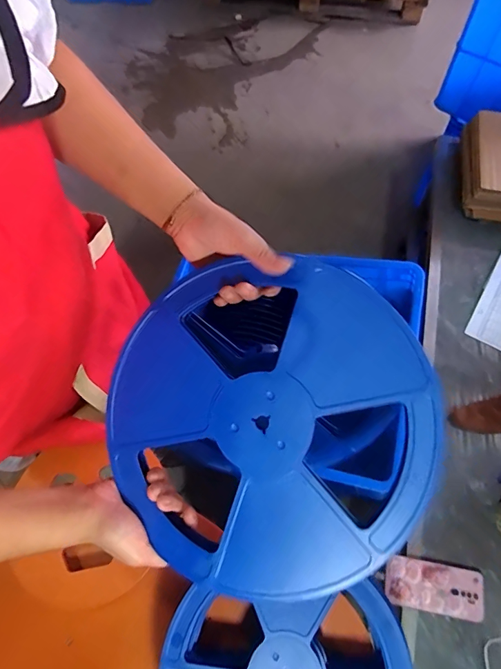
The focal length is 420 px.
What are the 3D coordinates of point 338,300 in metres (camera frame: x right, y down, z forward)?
(0.085, -0.033, 0.403)

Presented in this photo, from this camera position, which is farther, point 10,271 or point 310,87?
point 310,87

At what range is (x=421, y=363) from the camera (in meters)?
0.388

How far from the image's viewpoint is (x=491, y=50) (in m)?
1.010

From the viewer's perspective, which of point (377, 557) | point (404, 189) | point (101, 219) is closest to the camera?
point (377, 557)

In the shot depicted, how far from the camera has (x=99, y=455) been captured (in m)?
0.799

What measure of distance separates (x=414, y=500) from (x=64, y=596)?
22.88 inches

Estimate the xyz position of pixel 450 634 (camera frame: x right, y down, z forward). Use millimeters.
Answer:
(319, 477, 666)

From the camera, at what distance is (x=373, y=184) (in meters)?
1.547

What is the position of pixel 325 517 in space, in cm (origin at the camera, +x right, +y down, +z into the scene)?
(7.1, 17.2, 39.5)

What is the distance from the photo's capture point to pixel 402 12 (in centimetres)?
181.2

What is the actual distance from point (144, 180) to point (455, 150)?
973 mm

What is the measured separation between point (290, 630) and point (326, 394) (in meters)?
0.363

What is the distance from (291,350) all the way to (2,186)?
0.880 feet

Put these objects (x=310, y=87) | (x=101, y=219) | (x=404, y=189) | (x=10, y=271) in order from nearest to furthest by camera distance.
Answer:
(x=10, y=271) < (x=101, y=219) < (x=404, y=189) < (x=310, y=87)

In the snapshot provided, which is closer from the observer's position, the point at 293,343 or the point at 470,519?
the point at 293,343

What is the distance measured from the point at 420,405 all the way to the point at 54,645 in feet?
2.144

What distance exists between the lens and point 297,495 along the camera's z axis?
402mm

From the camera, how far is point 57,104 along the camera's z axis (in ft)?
0.946

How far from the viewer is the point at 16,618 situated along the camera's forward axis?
25.31 inches

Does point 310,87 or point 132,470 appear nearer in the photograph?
point 132,470

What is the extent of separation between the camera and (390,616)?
1.831 ft

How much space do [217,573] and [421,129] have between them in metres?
1.815
